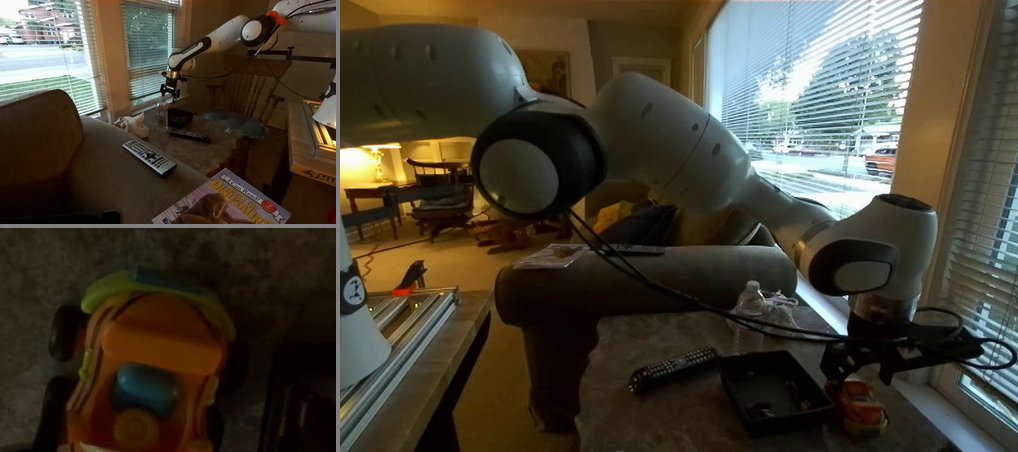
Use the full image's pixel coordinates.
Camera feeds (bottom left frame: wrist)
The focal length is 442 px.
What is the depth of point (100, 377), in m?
0.189
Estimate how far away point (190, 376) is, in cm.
18.4
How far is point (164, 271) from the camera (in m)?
0.220
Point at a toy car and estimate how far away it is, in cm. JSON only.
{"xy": [146, 389], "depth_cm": 18.5}
